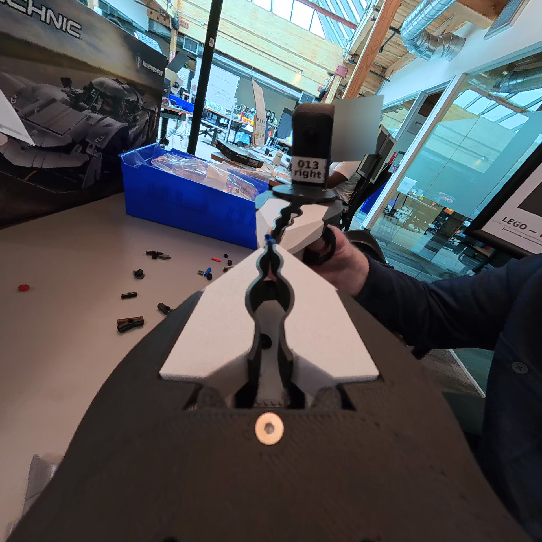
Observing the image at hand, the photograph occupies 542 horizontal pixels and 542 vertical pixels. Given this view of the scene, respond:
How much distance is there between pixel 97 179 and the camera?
16.14 inches

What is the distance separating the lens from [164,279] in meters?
0.32

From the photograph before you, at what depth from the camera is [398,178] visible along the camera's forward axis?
3.88 metres

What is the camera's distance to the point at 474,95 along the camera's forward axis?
3384 mm

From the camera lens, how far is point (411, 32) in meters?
2.93

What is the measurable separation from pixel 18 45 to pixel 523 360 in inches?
26.78

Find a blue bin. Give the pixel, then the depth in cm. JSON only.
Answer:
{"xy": [187, 202], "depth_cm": 41.3}

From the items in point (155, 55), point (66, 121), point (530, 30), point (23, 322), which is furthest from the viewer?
point (530, 30)

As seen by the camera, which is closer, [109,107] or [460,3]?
[109,107]

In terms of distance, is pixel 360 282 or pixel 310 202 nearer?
pixel 310 202

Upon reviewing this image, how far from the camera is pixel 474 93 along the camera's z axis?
3370mm

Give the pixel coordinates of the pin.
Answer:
[267,239]

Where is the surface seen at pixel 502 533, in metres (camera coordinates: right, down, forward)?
(0.040, 0.046, 0.040)

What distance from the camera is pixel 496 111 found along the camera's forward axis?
329.9 centimetres

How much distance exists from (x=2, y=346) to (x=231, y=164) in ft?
5.05

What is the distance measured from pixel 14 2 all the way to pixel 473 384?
254.5 centimetres

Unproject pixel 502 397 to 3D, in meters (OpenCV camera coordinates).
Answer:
(0.296, 0.163, 0.291)

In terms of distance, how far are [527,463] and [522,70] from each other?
4.75m

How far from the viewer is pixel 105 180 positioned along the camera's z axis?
0.43 meters
